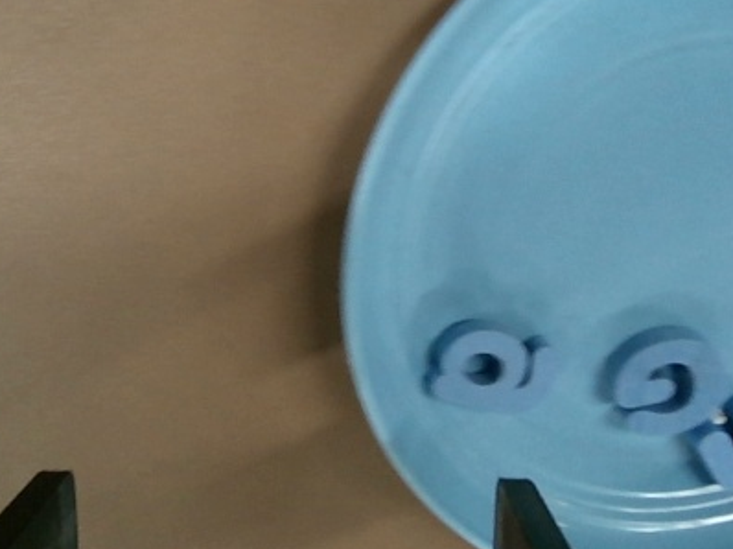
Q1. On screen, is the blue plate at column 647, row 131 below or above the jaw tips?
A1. above

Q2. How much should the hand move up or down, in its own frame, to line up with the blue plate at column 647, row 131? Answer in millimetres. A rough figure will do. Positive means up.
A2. 89

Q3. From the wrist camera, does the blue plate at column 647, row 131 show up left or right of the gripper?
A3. right

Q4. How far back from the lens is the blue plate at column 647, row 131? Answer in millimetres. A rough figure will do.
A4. 186

